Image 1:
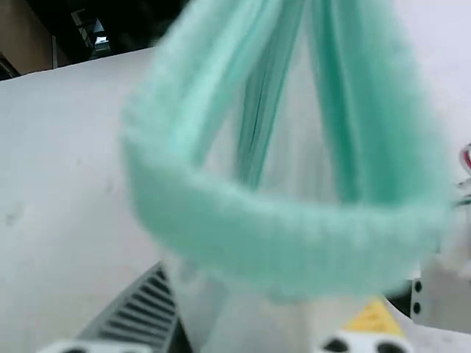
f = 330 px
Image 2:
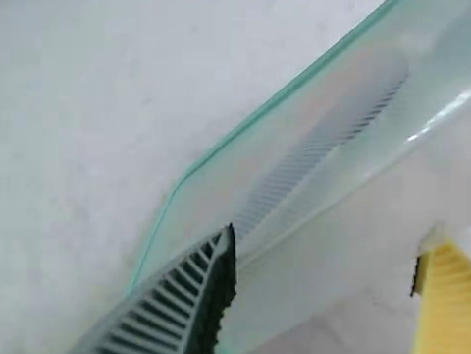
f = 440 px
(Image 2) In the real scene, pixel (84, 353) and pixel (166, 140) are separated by 19.6 cm, point to point.
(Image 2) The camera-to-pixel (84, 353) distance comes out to 8.4 cm.
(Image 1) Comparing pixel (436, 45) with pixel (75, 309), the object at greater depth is pixel (436, 45).
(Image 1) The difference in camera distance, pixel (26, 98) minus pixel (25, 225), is 9.8 cm.
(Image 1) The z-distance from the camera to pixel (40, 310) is 22.9 cm.
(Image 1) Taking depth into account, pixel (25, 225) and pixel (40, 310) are 7.6 cm apart.
